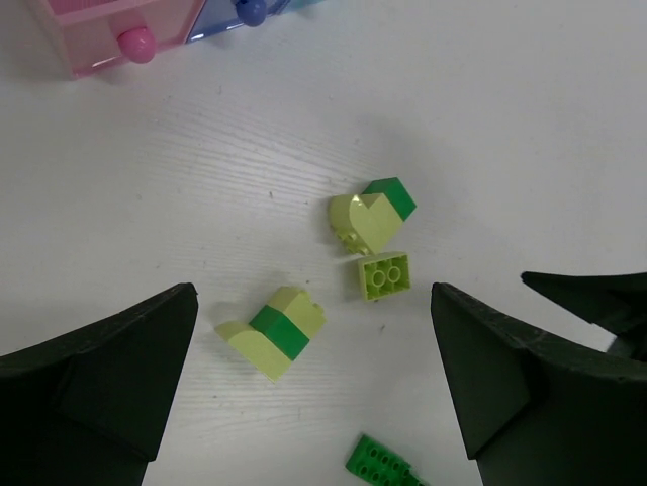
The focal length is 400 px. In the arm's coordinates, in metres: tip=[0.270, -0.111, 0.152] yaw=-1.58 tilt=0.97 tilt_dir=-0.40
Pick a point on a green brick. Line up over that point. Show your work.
Green brick: pixel (270, 321)
Where the gripper would land: (216, 268)
Error right in the picture ≈ 0.030 m
Error up in the picture ≈ -0.036 m
Picture right, in the arm's axes = (cos(yaw), sin(yaw)) = (cos(-1.58), sin(-1.58)) = (-0.009, -1.000)
Picture up, in the arm's axes = (-sin(yaw), cos(yaw)) = (1.000, -0.009)
Move = error right * picture right + error up * picture up = 0.030 * (-0.009, -1.000) + (-0.036) * (1.000, -0.009) = (-0.036, -0.030) m
Target = tip + move = (0.270, -0.111) + (-0.036, -0.030) = (0.234, -0.141) m
Length of the move = sqrt((-0.036)^2 + (-0.030)^2) = 0.047 m
Already lined up (within 0.02 m)? 0.047 >= 0.02, so no
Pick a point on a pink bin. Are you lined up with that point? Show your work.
Pink bin: pixel (97, 34)
Where the gripper would land: (216, 268)
Error right in the picture ≈ -0.070 m
Error up in the picture ≈ 0.119 m
Picture right, in the arm's axes = (cos(yaw), sin(yaw)) = (cos(-1.58), sin(-1.58)) = (-0.009, -1.000)
Picture up, in the arm's axes = (-sin(yaw), cos(yaw)) = (1.000, -0.009)
Move = error right * picture right + error up * picture up = -0.070 * (-0.009, -1.000) + 0.119 * (1.000, -0.009) = (0.120, 0.069) m
Target = tip + move = (0.270, -0.111) + (0.120, 0.069) = (0.390, -0.042) m
Length of the move = sqrt(0.120^2 + 0.069^2) = 0.138 m
Lined up (within 0.02 m)? 0.138 >= 0.02, so no
